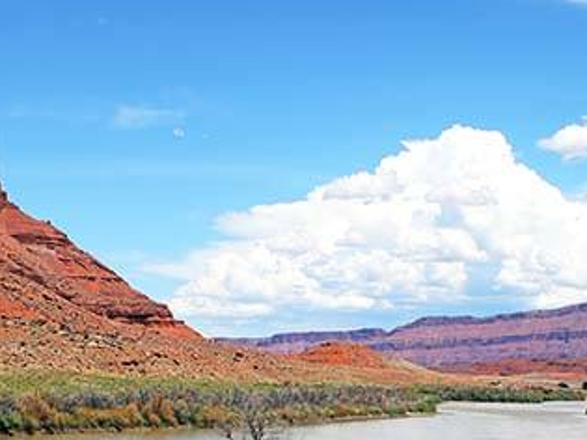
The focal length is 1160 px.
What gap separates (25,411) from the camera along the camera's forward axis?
5092 centimetres

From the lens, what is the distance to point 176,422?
61547mm

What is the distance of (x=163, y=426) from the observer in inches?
2370

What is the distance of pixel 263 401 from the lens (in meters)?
75.1
